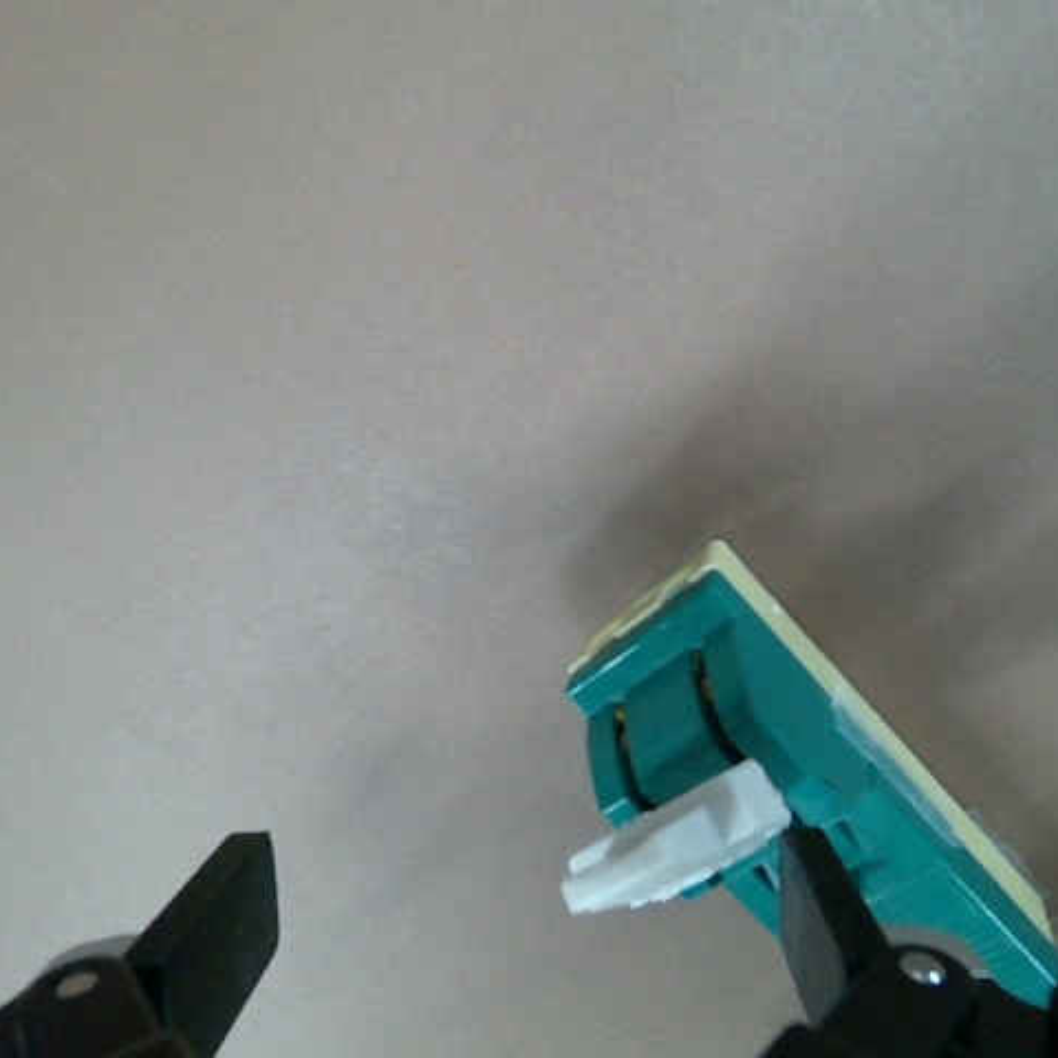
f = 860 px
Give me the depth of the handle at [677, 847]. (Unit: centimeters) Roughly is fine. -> Approximately 15 cm.
